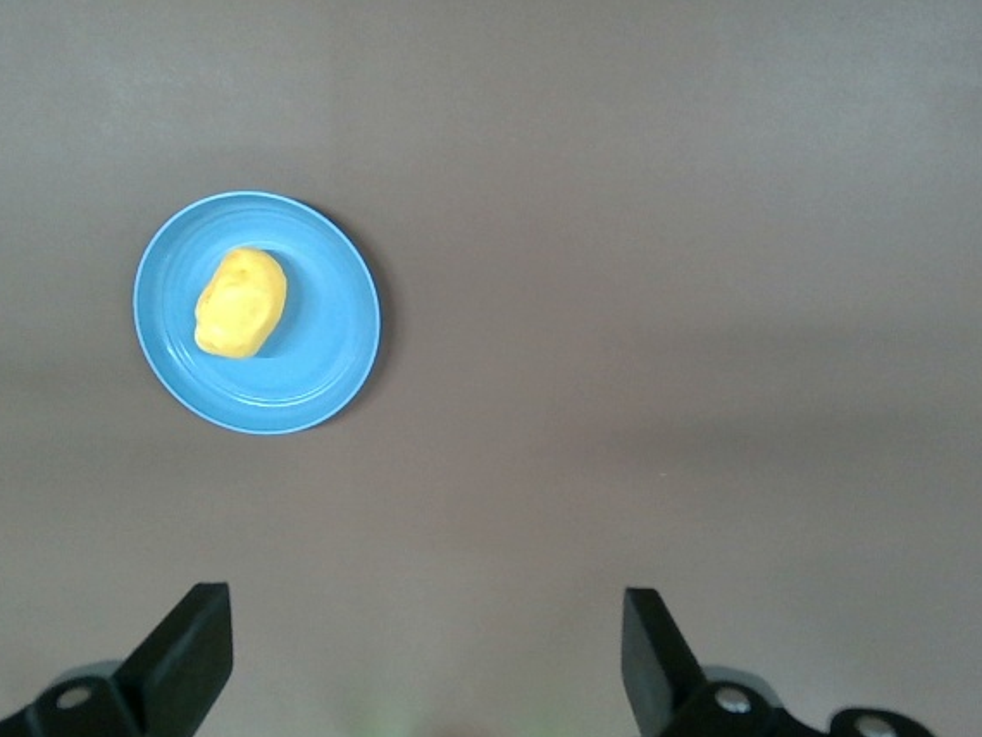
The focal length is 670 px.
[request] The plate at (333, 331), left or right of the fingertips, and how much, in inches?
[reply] left 4.1
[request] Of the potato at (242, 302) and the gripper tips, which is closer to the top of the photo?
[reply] the potato at (242, 302)
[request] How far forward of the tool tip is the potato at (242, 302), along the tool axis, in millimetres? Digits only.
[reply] 346
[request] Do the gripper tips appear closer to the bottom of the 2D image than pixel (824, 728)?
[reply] no
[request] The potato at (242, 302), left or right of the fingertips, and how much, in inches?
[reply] left 6.4
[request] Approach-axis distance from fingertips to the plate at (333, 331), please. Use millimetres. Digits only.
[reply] 391
